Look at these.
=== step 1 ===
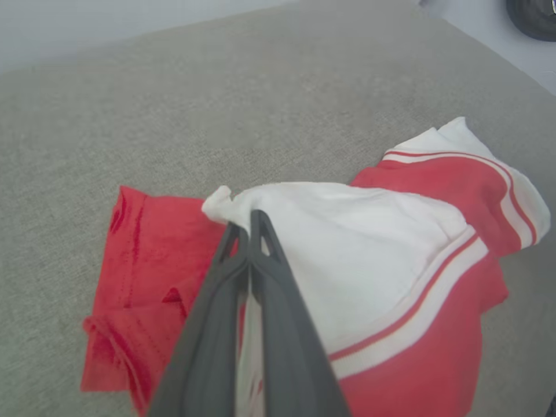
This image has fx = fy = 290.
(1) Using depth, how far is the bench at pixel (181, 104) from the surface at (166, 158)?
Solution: 6.2 centimetres.
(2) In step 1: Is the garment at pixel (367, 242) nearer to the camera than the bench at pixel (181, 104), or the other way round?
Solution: The garment.
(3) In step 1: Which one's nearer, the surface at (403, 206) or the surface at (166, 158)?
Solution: The surface at (403, 206).
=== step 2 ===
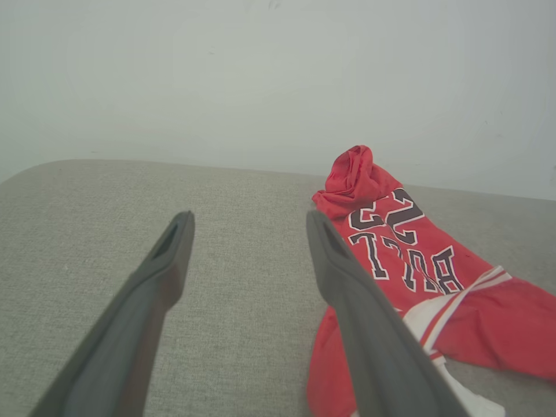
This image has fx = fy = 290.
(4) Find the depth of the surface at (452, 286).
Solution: 29.3 centimetres.
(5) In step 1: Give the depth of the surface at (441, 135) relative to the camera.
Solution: 26.8 centimetres.
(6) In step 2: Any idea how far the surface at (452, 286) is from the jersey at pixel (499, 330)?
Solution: 6.8 centimetres.
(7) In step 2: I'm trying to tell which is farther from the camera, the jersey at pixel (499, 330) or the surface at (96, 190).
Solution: The surface at (96, 190).
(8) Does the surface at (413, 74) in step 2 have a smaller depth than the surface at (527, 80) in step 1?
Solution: No.
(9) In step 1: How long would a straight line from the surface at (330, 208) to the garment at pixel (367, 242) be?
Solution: 2.6 centimetres.
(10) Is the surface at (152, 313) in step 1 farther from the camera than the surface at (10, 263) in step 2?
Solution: No.
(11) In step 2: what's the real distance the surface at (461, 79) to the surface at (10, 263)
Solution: 78.0 centimetres.
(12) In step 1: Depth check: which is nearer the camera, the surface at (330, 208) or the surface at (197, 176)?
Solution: The surface at (330, 208).
